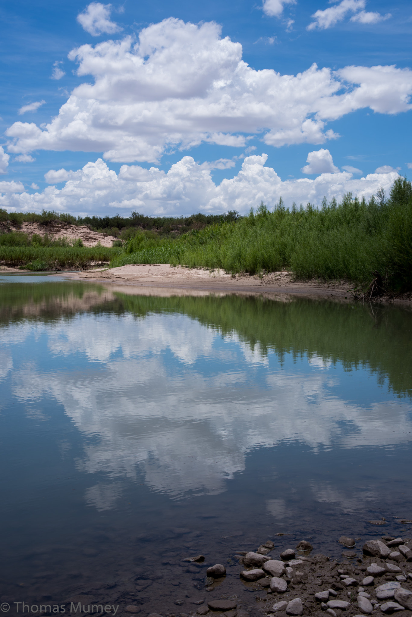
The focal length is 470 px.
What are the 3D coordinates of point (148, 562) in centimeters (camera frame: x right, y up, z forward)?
(-29, -129, 240)

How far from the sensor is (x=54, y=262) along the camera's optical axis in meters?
42.8

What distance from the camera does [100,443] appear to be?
3.95m

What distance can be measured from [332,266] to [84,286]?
13.2 metres

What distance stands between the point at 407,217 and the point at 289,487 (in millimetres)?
12791

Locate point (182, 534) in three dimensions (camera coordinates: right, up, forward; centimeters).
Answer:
(-13, -126, 263)

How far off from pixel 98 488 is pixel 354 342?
6.29 metres

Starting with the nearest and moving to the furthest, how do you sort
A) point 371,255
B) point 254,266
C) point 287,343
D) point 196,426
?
point 196,426 < point 287,343 < point 371,255 < point 254,266

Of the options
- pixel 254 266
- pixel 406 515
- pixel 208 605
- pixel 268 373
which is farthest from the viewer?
pixel 254 266

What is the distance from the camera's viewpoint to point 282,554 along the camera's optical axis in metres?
2.39

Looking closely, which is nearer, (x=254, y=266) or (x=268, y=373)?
(x=268, y=373)

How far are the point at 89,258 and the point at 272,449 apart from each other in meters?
42.7

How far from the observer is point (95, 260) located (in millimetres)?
45094

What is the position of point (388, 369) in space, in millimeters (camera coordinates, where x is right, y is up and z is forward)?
(2509, -834, 6480)

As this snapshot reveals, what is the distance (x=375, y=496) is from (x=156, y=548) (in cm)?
142

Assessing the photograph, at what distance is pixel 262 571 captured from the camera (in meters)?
2.28

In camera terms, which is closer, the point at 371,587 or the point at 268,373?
the point at 371,587

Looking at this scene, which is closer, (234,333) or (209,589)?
(209,589)

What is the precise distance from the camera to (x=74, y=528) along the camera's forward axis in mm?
2717

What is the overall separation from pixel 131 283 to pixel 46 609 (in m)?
24.9

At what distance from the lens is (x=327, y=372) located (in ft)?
20.6

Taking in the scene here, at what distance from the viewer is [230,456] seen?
3.63 m

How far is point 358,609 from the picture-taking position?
80.6 inches
